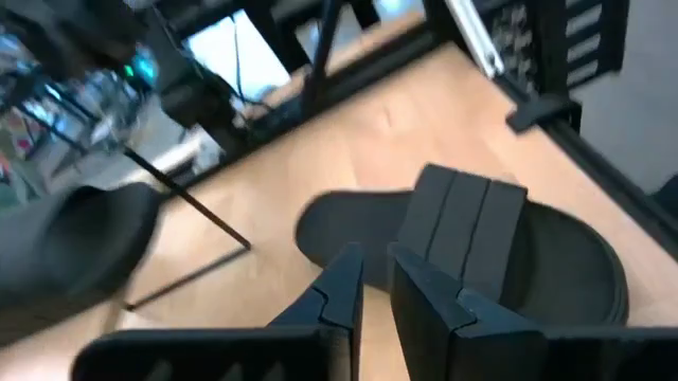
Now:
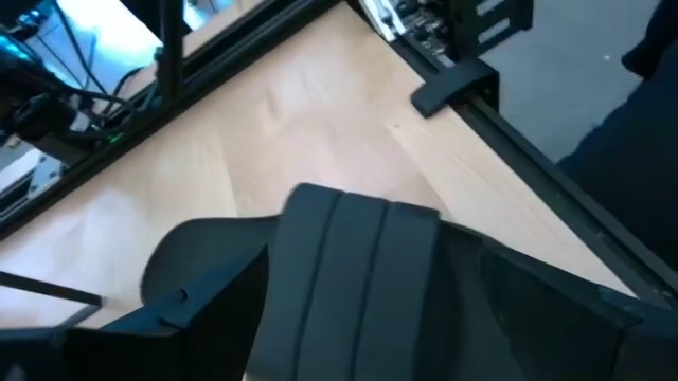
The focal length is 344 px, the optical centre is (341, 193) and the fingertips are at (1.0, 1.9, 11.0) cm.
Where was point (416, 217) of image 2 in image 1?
[510, 190]
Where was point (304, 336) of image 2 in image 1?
[426, 266]
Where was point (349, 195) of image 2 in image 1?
[462, 173]
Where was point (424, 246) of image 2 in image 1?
[514, 208]
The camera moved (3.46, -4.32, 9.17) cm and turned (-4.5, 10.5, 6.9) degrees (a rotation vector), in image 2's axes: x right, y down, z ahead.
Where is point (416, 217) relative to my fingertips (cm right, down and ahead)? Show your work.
In image 1: (510, 190)
Lens distortion: small
With the camera's turn undone = (510, 190) rotated by (4.5, -10.5, -6.9) degrees = (435, 149)
Disparity in y = 149 − 217 = -68 px
Pixels from centre = 149 − 193 = -44 px
Depth = (focal length × move down − pixels from centre × move ahead) / disparity = (344 × (-4.32) − (-44) × 9.17) / (-68) = (-1486.08 − (-403.48)) / (-68) = -1082.6 / (-68) = 15.9 cm
Right of the camera = (x − centre x) × depth / focal length = (416 − 341) × 15.9 / 344 = 3.5 cm
Down from the camera = (y − centre y) × depth / focal length = (217 − 193) × 15.9 / 344 = 1.1 cm
From the fingertips = (right, down, depth) − fingertips = (3.5, 1.1, 15.9) − (1.0, 1.9, 11.0) = (2.5, -0.8, 4.9) cm
Between the fingers? no
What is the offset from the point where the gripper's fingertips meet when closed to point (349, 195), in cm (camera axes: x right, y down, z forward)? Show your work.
In image 1: (462, 173)
Lens distortion: small
With the camera's turn undone = (462, 173) rotated by (4.5, -10.5, -6.9) degrees = (391, 137)
Disparity in y = 137 − 195 = -58 px
Pixels from centre = 137 − 193 = -56 px
Depth = (focal length × move down − pixels from centre × move ahead) / disparity = (344 × (-4.32) − (-56) × 9.17) / (-58) = (-1486.08 − (-513.52)) / (-58) = -972.56 / (-58) = 16.8 cm
Right of the camera = (x − centre x) × depth / focal length = (349 − 341) × 16.8 / 344 = 0.4 cm
Down from the camera = (y − centre y) × depth / focal length = (195 − 193) × 16.8 / 344 = 0.1 cm
From the fingertips = (right, down, depth) − fingertips = (0.4, 0.1, 16.8) − (1.0, 1.9, 11.0) = (-0.6, -1.8, 5.8) cm
Between the fingers? no
